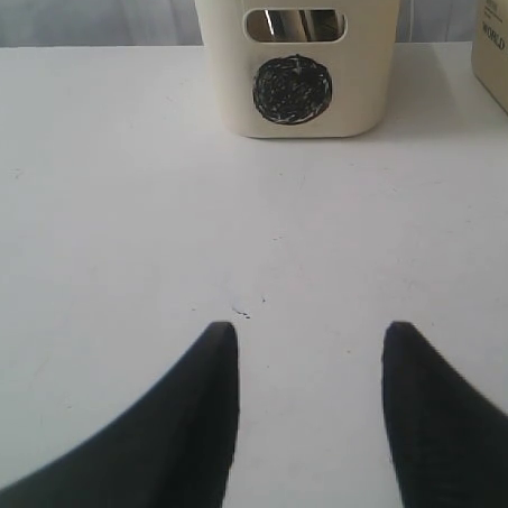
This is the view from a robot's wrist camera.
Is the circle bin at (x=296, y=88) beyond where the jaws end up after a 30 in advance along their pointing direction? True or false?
false
